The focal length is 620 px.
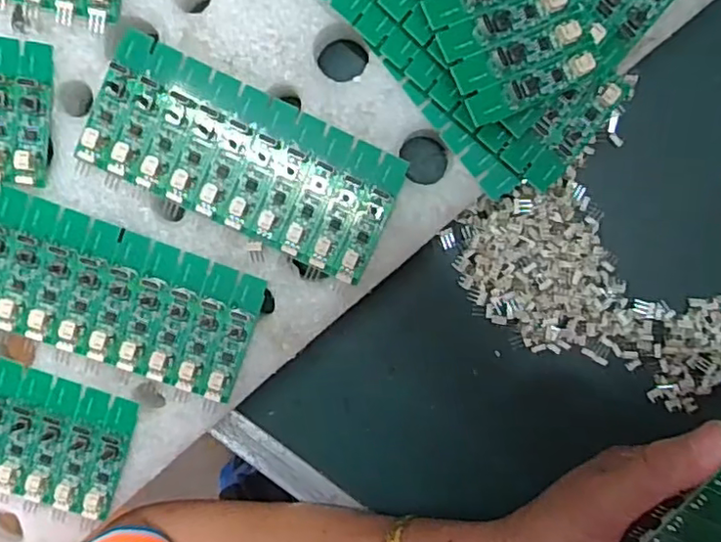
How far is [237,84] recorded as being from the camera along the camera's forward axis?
292 millimetres

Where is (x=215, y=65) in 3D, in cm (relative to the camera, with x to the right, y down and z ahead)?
(-6.5, -9.2, 29.3)

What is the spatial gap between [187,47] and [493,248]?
17.2cm

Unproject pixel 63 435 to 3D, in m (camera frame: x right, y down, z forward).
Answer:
(-0.141, 0.079, 0.300)

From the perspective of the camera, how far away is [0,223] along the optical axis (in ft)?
0.954

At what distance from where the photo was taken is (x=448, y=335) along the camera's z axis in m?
0.330

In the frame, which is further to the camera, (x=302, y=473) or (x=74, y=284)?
(x=302, y=473)

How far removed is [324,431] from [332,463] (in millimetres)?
18

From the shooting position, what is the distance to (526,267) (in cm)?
31.4

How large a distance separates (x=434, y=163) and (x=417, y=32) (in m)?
0.072

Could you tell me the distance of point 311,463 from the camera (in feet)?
1.096

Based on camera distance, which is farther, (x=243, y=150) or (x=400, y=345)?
(x=400, y=345)

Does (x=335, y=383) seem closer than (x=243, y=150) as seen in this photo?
No

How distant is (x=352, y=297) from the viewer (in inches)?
11.63

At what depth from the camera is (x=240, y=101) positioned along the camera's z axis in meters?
0.291

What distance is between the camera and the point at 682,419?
1.056 feet

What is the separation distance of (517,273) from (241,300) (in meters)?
0.139

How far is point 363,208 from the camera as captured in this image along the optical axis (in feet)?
0.958

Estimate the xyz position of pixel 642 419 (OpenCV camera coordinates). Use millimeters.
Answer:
(156, 82, 325)

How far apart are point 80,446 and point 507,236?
232mm
